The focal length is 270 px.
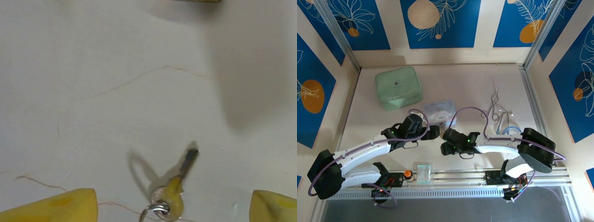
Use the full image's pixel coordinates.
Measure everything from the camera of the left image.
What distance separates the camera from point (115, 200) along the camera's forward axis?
129 mm

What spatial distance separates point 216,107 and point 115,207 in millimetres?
67

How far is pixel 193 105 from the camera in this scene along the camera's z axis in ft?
0.356

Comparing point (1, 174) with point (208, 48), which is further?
point (1, 174)

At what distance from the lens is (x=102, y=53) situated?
4.77 inches

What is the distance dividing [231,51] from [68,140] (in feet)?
0.281

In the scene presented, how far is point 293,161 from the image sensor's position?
96 millimetres

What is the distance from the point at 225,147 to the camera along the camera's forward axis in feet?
0.345

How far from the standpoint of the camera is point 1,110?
0.149 metres

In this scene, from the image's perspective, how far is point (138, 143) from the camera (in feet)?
0.394

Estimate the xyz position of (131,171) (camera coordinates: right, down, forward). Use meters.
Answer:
(-0.007, 0.027, 0.123)

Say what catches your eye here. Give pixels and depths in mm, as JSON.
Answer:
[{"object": "key", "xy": [178, 183], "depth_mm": 112}]

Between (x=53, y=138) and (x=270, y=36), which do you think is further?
(x=53, y=138)

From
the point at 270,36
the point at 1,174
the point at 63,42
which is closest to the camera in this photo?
the point at 270,36

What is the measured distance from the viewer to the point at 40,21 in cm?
13.2

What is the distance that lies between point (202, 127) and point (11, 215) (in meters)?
0.070

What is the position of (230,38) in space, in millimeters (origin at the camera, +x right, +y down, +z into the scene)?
(31, -27, 99)

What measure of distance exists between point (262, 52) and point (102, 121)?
0.074m
